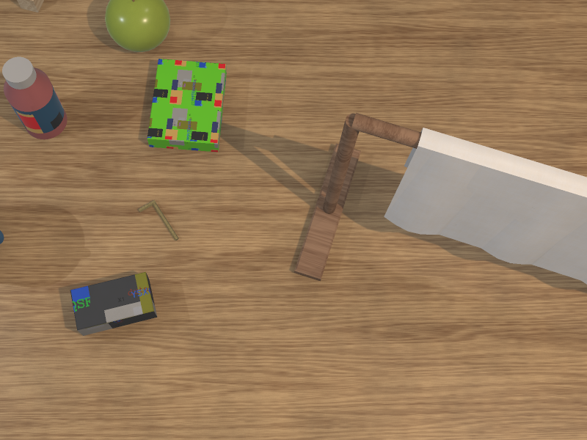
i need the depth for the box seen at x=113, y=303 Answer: 72.3 cm
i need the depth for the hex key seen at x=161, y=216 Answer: 78.5 cm
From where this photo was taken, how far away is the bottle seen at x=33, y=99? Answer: 74.1 cm
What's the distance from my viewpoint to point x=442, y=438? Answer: 72.4 cm
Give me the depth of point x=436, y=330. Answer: 76.2 cm
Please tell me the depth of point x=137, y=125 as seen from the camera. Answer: 82.7 cm
